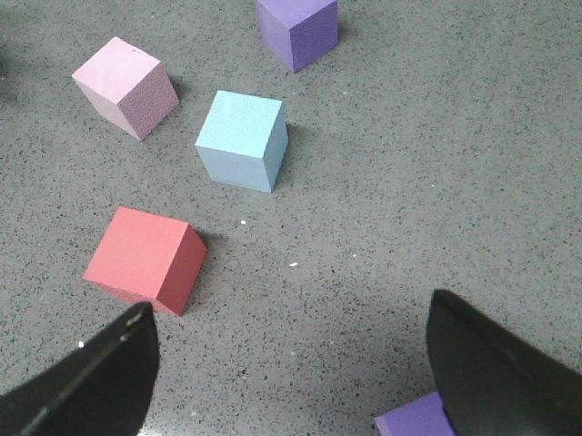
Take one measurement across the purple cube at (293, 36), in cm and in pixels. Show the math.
True size: about 8.0 cm
Edge pixels: (262, 36), (337, 36)
Size in pixels = 337 - 262 = 75 px
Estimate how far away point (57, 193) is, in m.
0.436
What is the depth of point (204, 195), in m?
0.421
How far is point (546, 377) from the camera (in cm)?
7.5
